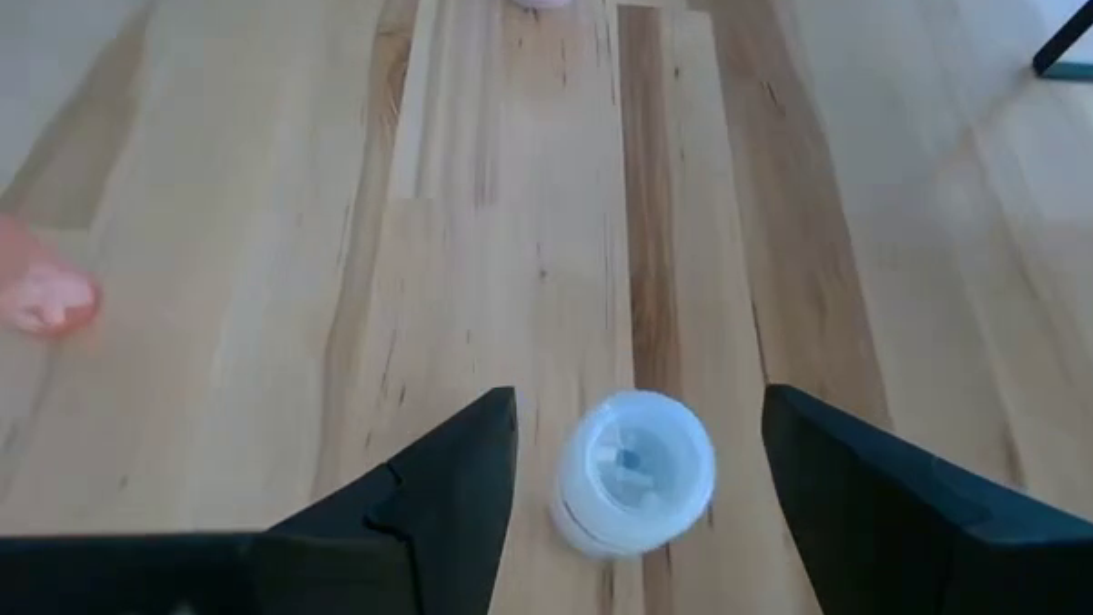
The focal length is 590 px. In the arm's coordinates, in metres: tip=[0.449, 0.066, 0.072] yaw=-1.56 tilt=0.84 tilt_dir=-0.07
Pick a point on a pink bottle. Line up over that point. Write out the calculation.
Pink bottle: at (50, 297)
Where the gripper would land: (605, 489)
Gap right in the image ~ -0.176 m
Gap up in the image ~ 0.053 m
Image right, in the arm's axes = (cos(yaw), sin(yaw)) = (cos(-1.56), sin(-1.56)) = (0.011, -1.000)
Image up, in the arm's axes = (-sin(yaw), cos(yaw)) = (1.000, 0.011)
Move = gap right * image right + gap up * image up = -0.176 * (0.011, -1.000) + 0.053 * (1.000, 0.011) = (0.051, 0.177) m
New position = tip + move = (0.449, 0.066) + (0.051, 0.177) = (0.500, 0.243) m
Distance to move = sqrt(0.051**2 + 0.177**2) = 0.184 m
Lined up already (within 0.02 m)? 0.184 >= 0.02, so no
